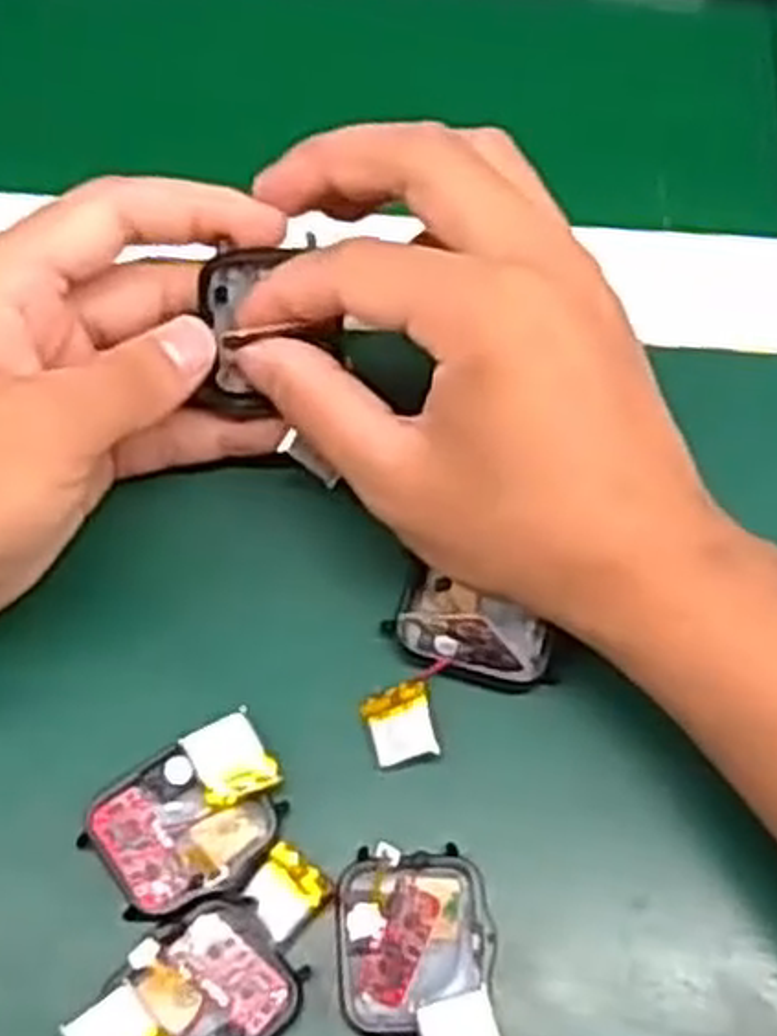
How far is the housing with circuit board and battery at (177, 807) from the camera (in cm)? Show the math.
Opposite edges: (111, 878), (278, 765)
Physical span ≈ 5.2 cm
Span in the image = √((278 − 111)² + (878 − 765)²) = 202 px
Focal length ≈ 1270 px
Distance = focal length × physical span ÷ span in the image = 1270 × 5.2 ÷ 202 = 32.7 cm
